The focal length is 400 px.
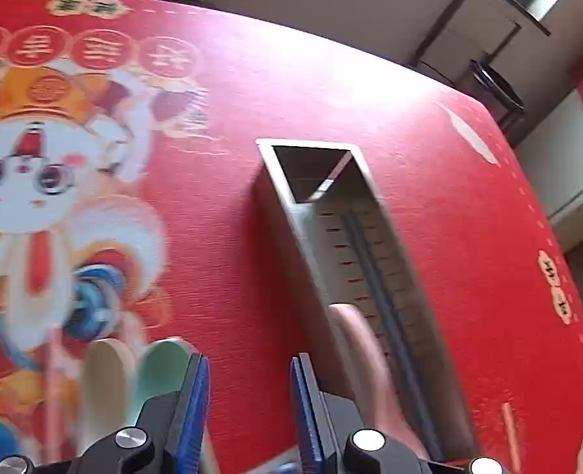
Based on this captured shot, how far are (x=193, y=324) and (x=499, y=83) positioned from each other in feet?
4.77

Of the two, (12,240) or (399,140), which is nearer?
(12,240)

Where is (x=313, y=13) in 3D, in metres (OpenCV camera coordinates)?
(0.093, -0.756, 1.199)

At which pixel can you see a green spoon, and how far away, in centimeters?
(167, 365), 20.3 centimeters

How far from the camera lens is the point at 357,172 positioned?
0.34 m

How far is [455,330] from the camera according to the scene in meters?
0.34

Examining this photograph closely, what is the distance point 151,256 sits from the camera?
0.26 meters

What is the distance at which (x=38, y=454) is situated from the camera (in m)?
0.16

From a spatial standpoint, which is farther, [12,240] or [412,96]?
[412,96]

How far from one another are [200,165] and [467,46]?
1.54 metres

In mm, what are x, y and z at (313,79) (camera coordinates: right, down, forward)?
(30, -192, 462)

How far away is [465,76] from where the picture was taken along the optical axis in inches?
49.09

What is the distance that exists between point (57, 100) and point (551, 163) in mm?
1961

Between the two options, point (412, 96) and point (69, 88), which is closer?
point (69, 88)

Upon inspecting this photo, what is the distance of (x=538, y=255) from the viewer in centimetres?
50.0

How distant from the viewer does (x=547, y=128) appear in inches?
63.31

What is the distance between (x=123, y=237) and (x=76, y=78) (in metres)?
0.18

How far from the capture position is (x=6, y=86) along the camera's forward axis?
272 millimetres
